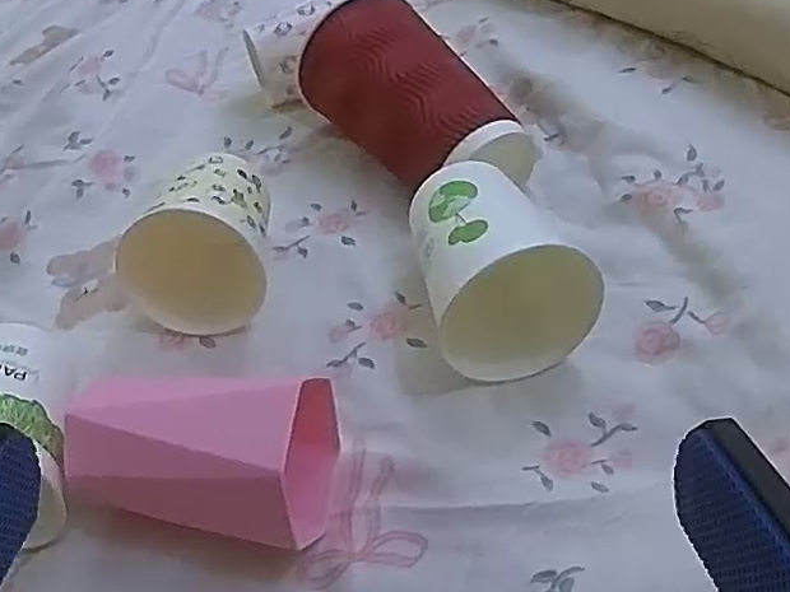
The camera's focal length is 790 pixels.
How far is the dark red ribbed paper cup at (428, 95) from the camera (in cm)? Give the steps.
Real size ≈ 6.9 cm
Endpoints: (368, 152), (463, 62)
Size in the image = √((463 − 368)² + (152 − 62)²) = 131 px
Depth = focal length × real size ÷ size in the image = 790 × 6.9 ÷ 131 = 41.6 cm
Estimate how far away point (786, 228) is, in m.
0.325
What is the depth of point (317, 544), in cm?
27.5
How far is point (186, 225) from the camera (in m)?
0.330
